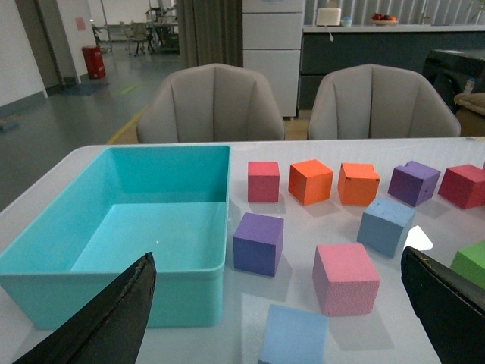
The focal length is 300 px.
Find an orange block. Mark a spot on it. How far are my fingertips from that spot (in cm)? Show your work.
Where the fingertips would meet: at (268, 250), depth ≈ 10.2 cm
Orange block: at (311, 177), depth ≈ 54.5 cm
Ahead = object depth - fingertip depth = 54.5 - 10.2 = 44.3 cm
Right of the fingertips ≈ 11.5 cm
Down from the fingertips ≈ -3.7 cm
Straight-line distance = √(ahead² + right² + down²) = √(44.3² + 11.5² + (-3.7)²) = 45.9 cm
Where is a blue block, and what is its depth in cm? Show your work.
Pixel: (295, 337)
Edge pixels: (265, 333), (325, 345)
Apparent span = √((325 - 265)² + (345 - 333)²) = 61 px
True span ≈ 5.4 cm
Depth = focal length · true span / apparent span = 300 · 5.4 / 61 = 26.6 cm
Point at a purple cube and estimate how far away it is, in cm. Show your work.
Pixel: (414, 180)
Edge pixels: (391, 176), (433, 191)
Apparent span = √((433 - 391)² + (191 - 176)²) = 45 px
True span ≈ 8.2 cm
Depth = focal length · true span / apparent span = 300 · 8.2 / 45 = 54.7 cm
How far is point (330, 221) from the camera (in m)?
0.536
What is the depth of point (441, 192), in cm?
59.2
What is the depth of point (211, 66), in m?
1.044
